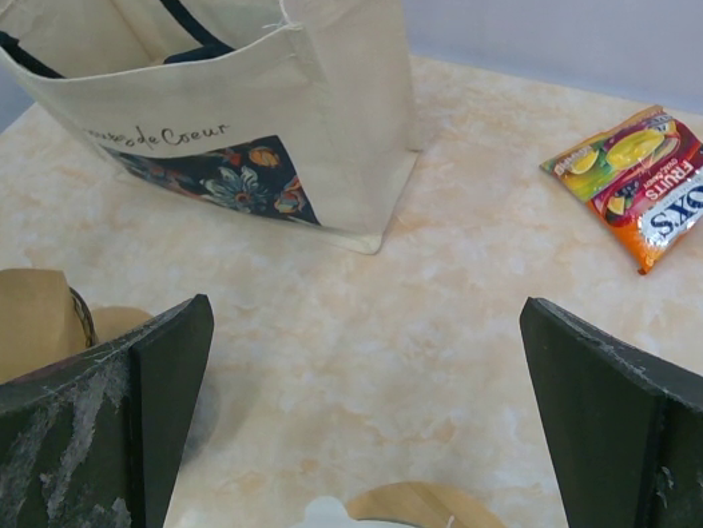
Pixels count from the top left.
- Check: the candy packet lies to the left of the end effector?
= no
- Given the gripper's current pointing direction, how far ahead of the fingertips is the candy packet in inches? Leave out the unit.
= 10.6
